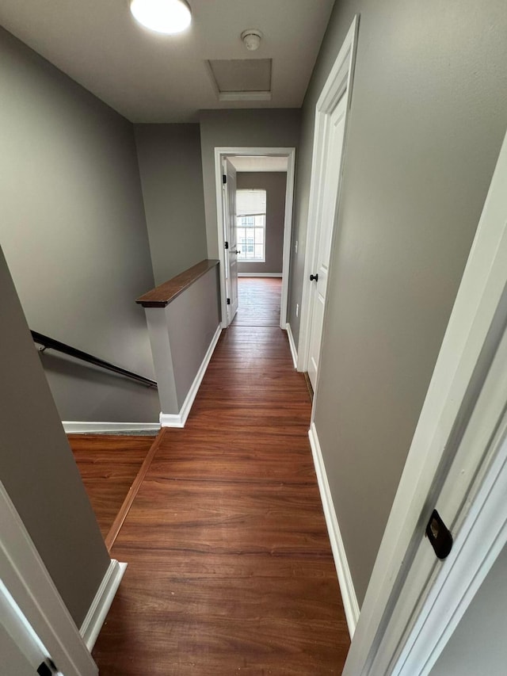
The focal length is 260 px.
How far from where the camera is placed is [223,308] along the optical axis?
11.2 ft

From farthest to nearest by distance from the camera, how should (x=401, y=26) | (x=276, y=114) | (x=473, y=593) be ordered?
(x=276, y=114) > (x=401, y=26) > (x=473, y=593)

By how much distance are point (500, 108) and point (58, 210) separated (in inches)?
108

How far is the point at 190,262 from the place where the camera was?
3.76 metres

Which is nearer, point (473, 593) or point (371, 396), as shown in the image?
point (473, 593)

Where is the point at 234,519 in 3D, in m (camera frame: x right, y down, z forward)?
(-0.09, 0.91, 1.28)

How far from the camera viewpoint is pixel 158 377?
1737 millimetres

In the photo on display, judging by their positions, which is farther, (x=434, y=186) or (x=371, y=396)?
(x=371, y=396)

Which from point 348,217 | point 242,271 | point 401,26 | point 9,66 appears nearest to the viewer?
point 401,26

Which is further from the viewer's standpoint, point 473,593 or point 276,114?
point 276,114

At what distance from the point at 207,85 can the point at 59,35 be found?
3.45ft

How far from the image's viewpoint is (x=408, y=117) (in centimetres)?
63

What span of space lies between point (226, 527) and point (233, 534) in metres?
0.05

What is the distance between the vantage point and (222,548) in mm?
1165

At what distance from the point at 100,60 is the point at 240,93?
3.90ft

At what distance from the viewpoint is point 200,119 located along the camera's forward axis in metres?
2.70

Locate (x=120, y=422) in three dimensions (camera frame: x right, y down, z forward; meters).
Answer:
(-1.51, 0.96, 2.92)

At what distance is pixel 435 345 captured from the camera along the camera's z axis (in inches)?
20.4

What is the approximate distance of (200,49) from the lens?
5.86ft

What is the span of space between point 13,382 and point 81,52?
2584 millimetres

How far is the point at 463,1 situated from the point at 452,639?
1253mm

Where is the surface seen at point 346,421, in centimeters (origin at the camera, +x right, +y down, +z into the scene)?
(38, 34, 106)

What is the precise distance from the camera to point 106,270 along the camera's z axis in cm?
276
